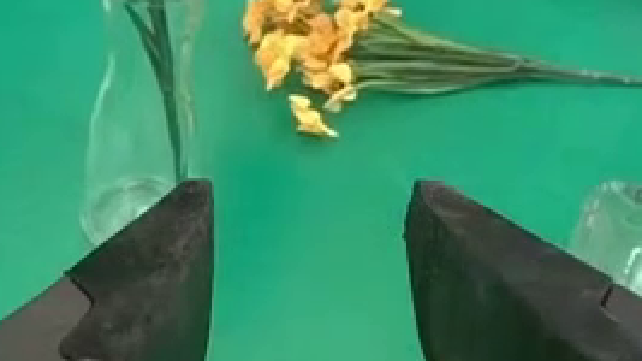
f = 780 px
Q1. Depth comparison between pixel x=131, y=347 and pixel x=446, y=70: which is farther? Answer in a sentence.
A1. Pixel x=446, y=70 is further away.

Q2. Find the distance between pixel x=549, y=22 and the camera. Tell me briefly.
A2. Estimated at 61.2 centimetres.

Q3. How far away from the viewer does pixel x=133, y=251 sit? Tell me briefly.
A3. About 8.1 centimetres.

